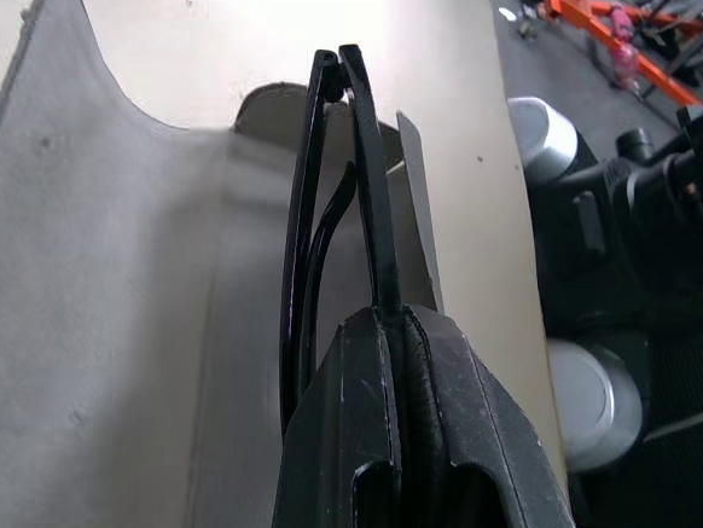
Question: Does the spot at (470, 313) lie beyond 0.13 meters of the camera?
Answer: Yes.

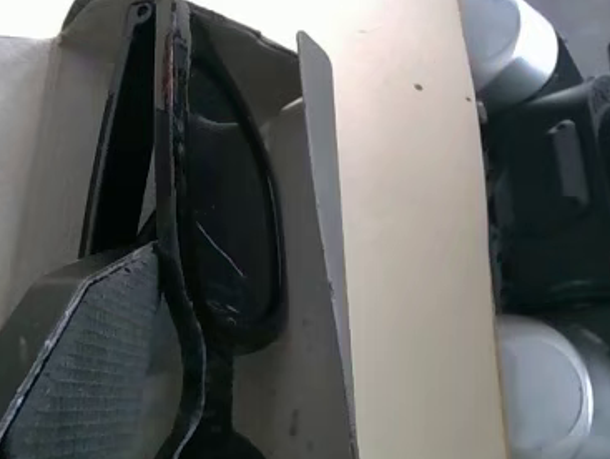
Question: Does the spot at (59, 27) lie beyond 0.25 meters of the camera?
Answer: No.

